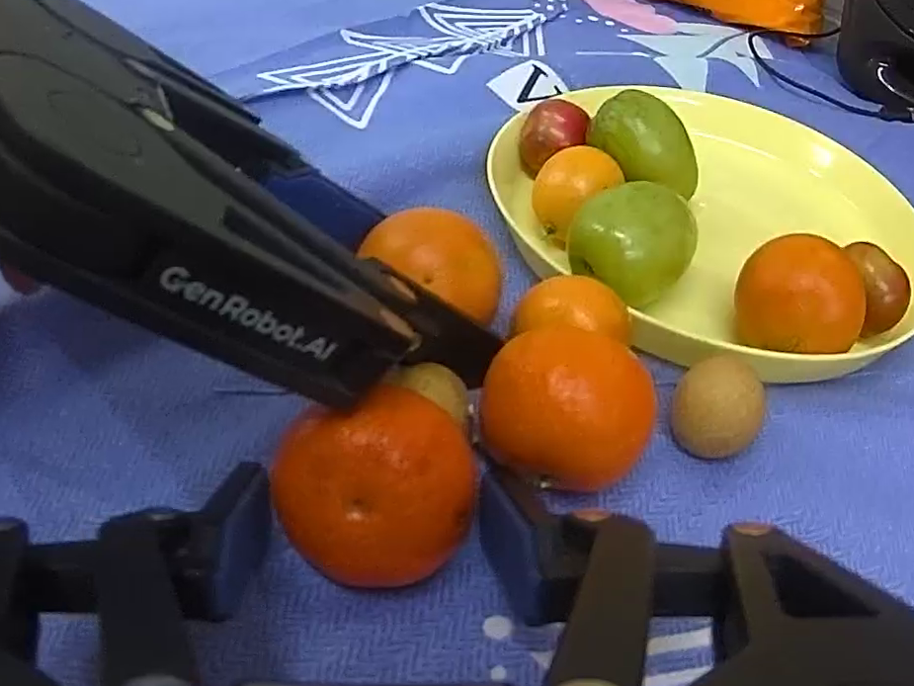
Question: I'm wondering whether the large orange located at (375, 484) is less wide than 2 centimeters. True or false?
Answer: False.

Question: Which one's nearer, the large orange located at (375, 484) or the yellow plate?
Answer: The large orange.

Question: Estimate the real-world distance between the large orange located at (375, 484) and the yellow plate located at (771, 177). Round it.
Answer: ~27 centimeters.

